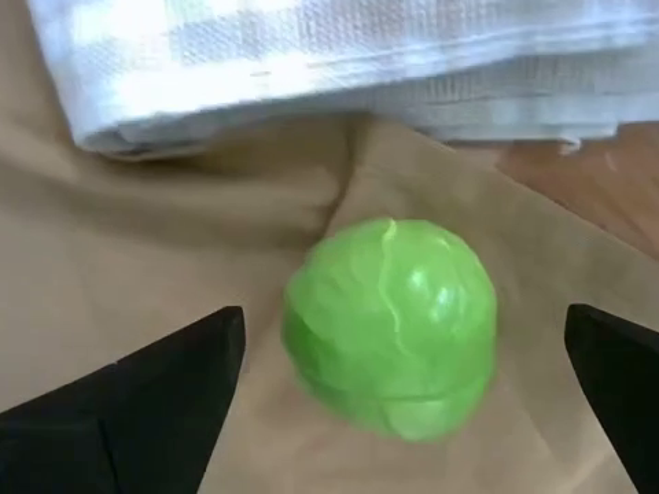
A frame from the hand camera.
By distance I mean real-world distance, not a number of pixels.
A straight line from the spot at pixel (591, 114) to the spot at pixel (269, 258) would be 87 millimetres long.
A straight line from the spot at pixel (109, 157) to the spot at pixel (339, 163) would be 56 millimetres long.
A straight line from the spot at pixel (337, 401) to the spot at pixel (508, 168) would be 68 millimetres long.
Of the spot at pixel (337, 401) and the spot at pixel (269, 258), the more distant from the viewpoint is the spot at pixel (269, 258).
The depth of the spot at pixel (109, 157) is 112 millimetres.
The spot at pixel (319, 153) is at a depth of 108 millimetres.
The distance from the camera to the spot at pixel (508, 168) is 105 millimetres.
